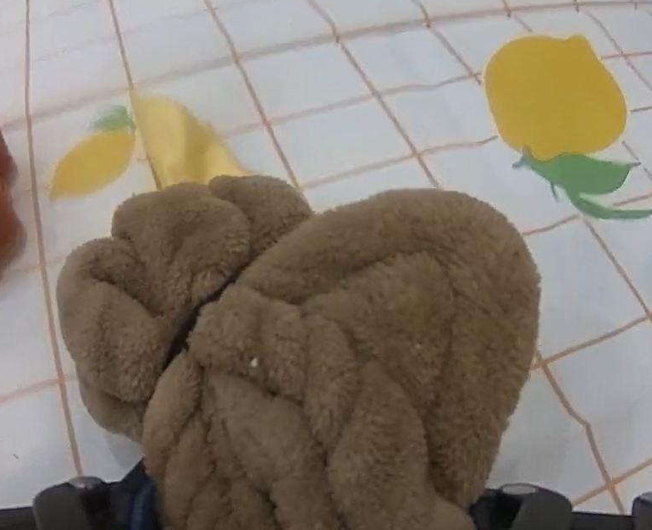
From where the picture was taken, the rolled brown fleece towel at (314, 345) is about 9.4cm away.
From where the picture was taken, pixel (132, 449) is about 17.3cm away.
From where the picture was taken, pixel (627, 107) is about 27.0cm away.
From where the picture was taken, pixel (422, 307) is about 9.6cm away.
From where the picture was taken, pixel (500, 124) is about 25.6cm away.
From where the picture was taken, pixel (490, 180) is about 23.8cm away.
